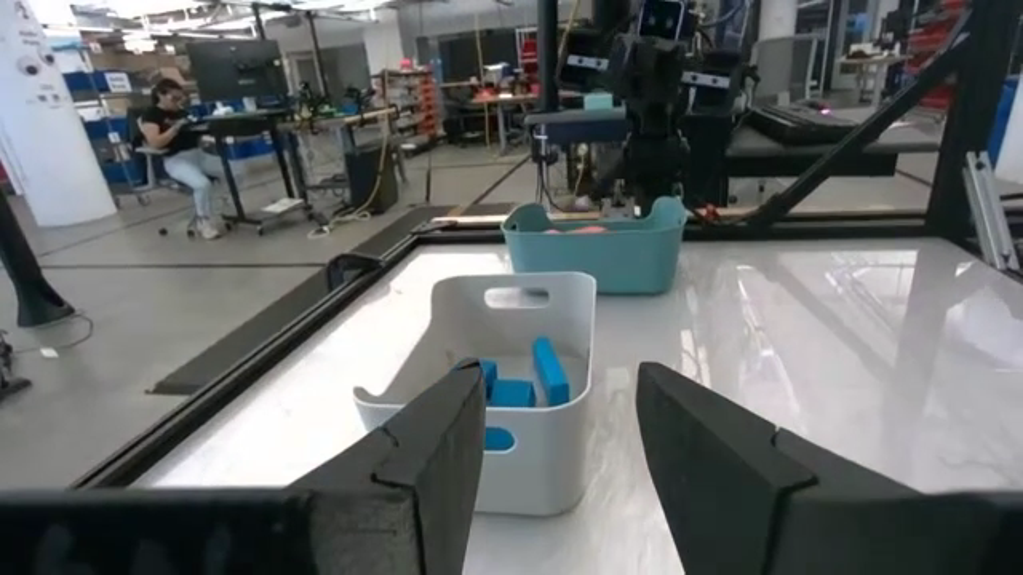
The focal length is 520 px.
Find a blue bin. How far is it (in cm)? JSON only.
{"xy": [627, 256], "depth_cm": 57.8}
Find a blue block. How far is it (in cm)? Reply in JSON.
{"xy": [549, 368], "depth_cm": 39.4}
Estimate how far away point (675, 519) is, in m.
0.087
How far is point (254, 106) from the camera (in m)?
3.532
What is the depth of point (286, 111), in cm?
356.7
